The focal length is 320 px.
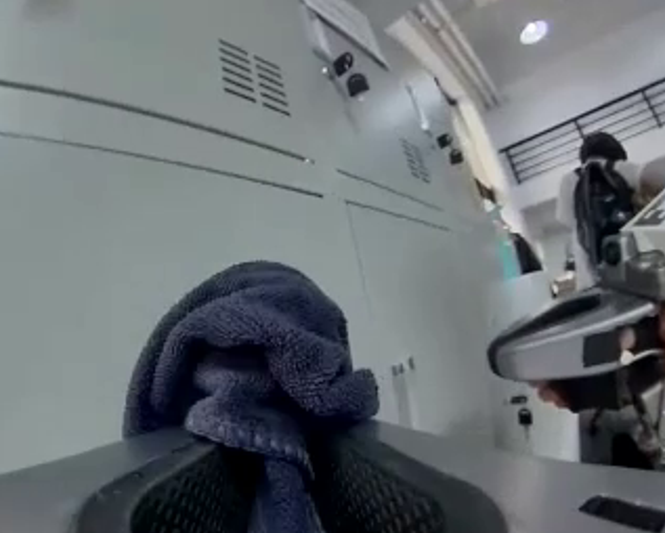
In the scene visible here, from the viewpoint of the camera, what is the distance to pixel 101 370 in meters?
0.110

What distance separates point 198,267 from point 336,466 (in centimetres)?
11.9

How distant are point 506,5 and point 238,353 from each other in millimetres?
6031

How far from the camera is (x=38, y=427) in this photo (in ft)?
0.276

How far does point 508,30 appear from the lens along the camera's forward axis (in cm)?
425.0

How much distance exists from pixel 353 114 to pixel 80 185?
310mm

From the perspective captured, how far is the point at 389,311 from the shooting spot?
0.294 metres

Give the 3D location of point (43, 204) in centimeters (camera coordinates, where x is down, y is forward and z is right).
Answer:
(-2.8, 10.3, -12.6)

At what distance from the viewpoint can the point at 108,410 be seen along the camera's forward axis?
0.108 metres

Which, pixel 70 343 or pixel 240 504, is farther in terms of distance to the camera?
pixel 70 343

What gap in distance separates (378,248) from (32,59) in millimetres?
301

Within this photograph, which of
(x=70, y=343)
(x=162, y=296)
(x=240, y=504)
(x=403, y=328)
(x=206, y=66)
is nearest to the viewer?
(x=240, y=504)

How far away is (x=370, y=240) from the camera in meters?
0.300

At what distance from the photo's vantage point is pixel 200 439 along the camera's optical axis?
0.076 meters

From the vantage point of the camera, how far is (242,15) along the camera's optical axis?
0.249 meters

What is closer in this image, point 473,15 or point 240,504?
point 240,504

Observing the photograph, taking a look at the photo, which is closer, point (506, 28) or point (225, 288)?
point (225, 288)

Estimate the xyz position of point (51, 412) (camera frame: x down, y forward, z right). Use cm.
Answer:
(6.1, 9.0, -10.9)

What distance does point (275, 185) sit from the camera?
0.729ft

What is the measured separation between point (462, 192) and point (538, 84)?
6.500m

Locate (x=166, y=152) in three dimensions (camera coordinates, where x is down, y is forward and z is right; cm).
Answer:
(-6.7, 15.9, -9.3)

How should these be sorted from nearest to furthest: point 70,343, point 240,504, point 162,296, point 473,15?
point 240,504 < point 70,343 < point 162,296 < point 473,15

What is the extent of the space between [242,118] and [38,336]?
0.191 meters
